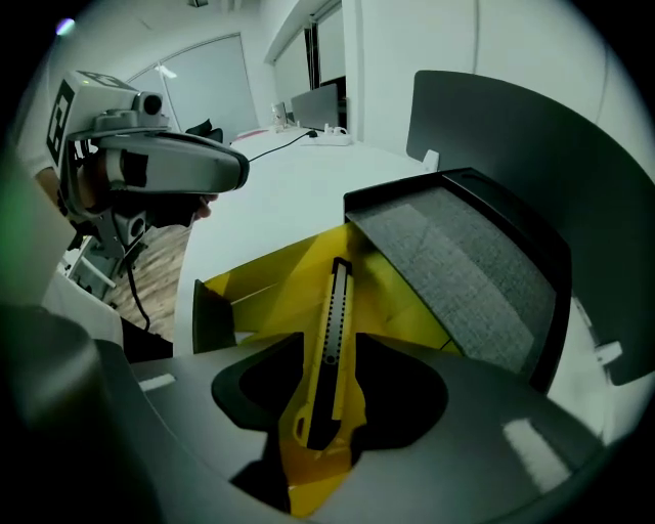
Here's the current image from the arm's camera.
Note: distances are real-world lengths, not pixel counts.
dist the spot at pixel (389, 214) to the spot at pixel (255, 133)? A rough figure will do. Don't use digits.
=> one thousand eight hundred sixty-two millimetres
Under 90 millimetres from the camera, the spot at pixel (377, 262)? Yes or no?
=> no
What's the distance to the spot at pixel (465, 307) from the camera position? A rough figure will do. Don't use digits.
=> seventy-eight millimetres
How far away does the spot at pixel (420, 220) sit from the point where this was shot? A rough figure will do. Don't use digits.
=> one hundred twenty-nine millimetres
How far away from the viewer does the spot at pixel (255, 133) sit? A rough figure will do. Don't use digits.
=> one thousand two hundred forty-eight millimetres
